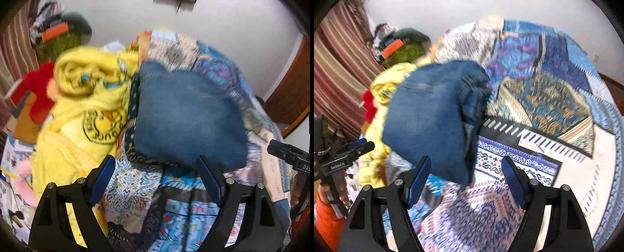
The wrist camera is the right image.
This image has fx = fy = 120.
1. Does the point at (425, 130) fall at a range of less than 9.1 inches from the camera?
yes
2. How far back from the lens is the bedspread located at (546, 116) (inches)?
The bedspread located at (546, 116) is at a depth of 5.5 inches.
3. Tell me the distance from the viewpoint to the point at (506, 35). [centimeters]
The camera sees the point at (506, 35) at a depth of 33.6 centimeters.
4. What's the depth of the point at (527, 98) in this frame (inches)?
The range from the camera to the point at (527, 98) is 6.5 inches.
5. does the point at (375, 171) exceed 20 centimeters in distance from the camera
yes
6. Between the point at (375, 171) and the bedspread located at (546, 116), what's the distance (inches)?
Measured in 3D, the distance from the point at (375, 171) to the bedspread located at (546, 116) is 18.2 inches.
